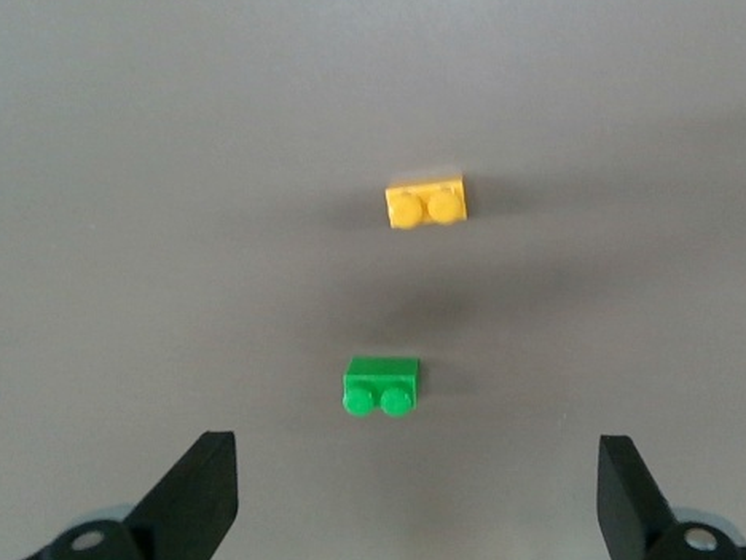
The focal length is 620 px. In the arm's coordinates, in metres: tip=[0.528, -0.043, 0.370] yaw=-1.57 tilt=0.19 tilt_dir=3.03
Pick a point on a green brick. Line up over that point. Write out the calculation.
Green brick: at (378, 383)
Spot straight below the gripper: (455, 169)
Error right in the image ≈ -0.070 m
Error up in the image ≈ -0.181 m
Image right, in the arm's axes = (cos(yaw), sin(yaw)) = (cos(-1.57), sin(-1.57)) = (0.001, -1.000)
Image up, in the arm's axes = (-sin(yaw), cos(yaw)) = (1.000, 0.001)
Move = error right · image right + error up · image up = -0.070 · (0.001, -1.000) + (-0.181) · (1.000, 0.001) = (-0.181, 0.070) m
Target = tip + move = (0.528, -0.043) + (-0.181, 0.070) = (0.347, 0.027) m
Distance to move = √((-0.181)² + 0.070²) = 0.194 m
Lined up before the move (within 0.02 m)? 0.194 ≥ 0.02, so no
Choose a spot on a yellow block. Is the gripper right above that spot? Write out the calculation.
Yellow block: at (434, 201)
Spot straight below the gripper: (455, 169)
Error right in the image ≈ -0.016 m
Error up in the image ≈ -0.018 m
Image right, in the arm's axes = (cos(yaw), sin(yaw)) = (cos(-1.57), sin(-1.57)) = (0.001, -1.000)
Image up, in the arm's axes = (-sin(yaw), cos(yaw)) = (1.000, 0.001)
Move = error right · image right + error up · image up = -0.016 · (0.001, -1.000) + (-0.018) · (1.000, 0.001) = (-0.018, 0.016) m
Target = tip + move = (0.528, -0.043) + (-0.018, 0.016) = (0.510, -0.027) m
Distance to move = √((-0.018)² + 0.016²) = 0.024 m
Lined up (within 0.02 m)? 0.024 ≥ 0.02, so no
